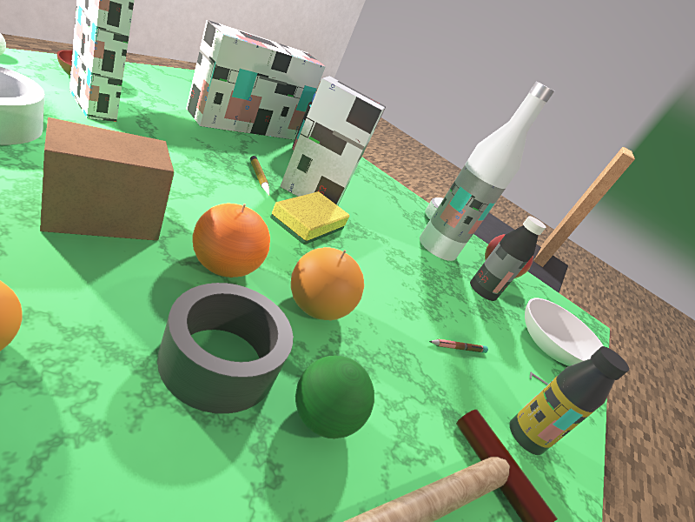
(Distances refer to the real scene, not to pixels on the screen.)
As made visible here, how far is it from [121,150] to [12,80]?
24.1 centimetres

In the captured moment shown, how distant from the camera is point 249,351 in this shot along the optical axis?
1.326ft

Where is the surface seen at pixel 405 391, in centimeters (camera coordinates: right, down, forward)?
(6.1, 13.7, 45.0)

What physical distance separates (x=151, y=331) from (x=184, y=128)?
17.85 inches

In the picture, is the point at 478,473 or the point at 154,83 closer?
the point at 478,473

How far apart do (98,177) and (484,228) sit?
1.689 metres

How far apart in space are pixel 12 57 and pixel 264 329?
2.070ft

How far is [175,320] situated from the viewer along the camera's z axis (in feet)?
1.094

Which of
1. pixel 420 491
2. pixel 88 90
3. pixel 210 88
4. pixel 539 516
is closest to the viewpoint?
pixel 420 491

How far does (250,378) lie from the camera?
325 mm

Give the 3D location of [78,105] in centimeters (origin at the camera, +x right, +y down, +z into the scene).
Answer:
(-39.4, -22.7, 62.6)

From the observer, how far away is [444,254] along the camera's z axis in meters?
0.737

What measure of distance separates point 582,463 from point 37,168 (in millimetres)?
695

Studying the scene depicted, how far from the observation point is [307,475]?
13.10 inches

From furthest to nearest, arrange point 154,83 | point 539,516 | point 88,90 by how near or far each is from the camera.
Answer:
point 154,83 → point 88,90 → point 539,516

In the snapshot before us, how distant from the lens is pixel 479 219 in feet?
2.314

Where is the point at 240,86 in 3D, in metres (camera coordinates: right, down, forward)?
(-0.186, -0.301, 0.740)

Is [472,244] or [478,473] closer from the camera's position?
[478,473]

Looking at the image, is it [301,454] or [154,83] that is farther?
[154,83]

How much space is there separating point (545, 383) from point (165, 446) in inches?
18.74

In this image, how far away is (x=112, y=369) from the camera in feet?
1.092

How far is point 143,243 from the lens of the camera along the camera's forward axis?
45.8 centimetres

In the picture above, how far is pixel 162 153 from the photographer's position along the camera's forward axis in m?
0.443
